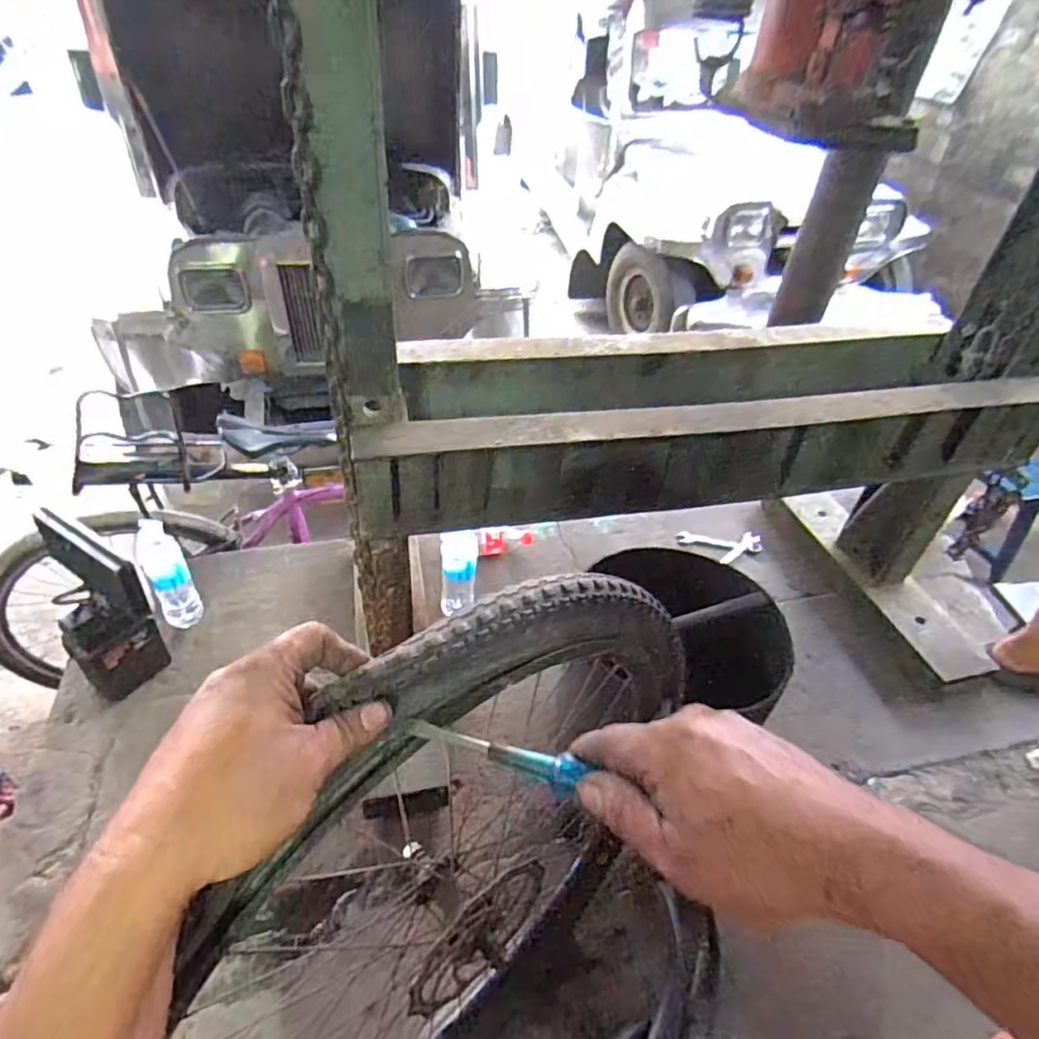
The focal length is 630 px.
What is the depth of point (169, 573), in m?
1.07
